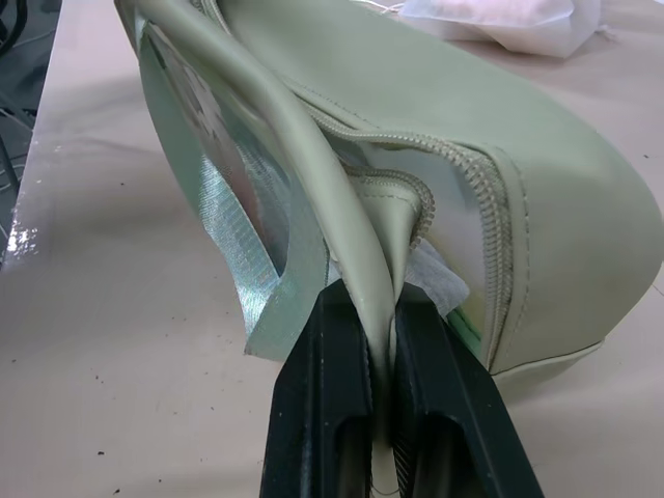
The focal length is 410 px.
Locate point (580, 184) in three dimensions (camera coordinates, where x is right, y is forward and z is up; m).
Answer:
(0.047, 0.074, 0.012)

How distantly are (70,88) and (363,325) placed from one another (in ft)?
1.485

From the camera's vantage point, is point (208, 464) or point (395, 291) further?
point (208, 464)

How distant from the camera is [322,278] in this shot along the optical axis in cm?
11.8

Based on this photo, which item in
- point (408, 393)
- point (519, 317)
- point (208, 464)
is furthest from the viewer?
point (208, 464)

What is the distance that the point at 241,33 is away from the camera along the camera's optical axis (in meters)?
0.123

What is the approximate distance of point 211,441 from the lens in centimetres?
18.3

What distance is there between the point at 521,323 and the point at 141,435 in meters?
0.174

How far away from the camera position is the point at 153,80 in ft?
0.569

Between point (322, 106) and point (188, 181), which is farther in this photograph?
point (188, 181)

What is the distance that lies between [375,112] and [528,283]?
5.3 cm

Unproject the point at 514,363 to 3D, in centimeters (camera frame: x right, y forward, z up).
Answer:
(4.6, 10.0, -2.8)

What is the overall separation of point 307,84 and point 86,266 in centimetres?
20.9

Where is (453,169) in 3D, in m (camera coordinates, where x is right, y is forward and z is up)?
(0.023, 0.075, 0.015)

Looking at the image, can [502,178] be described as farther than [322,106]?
No

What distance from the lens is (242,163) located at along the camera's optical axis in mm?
161

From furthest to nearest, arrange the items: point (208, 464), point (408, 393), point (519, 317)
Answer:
point (208, 464) → point (519, 317) → point (408, 393)

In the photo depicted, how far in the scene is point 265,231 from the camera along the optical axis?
0.560 ft

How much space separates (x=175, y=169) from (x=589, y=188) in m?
0.180

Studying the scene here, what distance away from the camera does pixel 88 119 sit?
14.26 inches

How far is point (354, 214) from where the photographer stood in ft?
0.255

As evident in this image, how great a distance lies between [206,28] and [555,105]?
0.294ft

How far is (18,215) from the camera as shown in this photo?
0.928 ft
